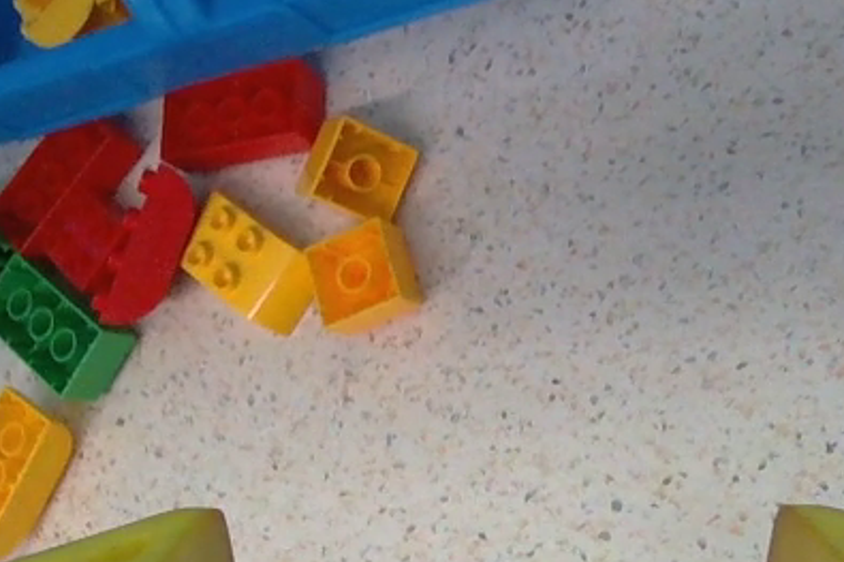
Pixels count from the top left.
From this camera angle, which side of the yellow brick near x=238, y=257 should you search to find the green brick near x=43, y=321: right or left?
left
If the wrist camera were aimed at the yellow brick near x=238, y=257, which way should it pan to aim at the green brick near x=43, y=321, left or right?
left
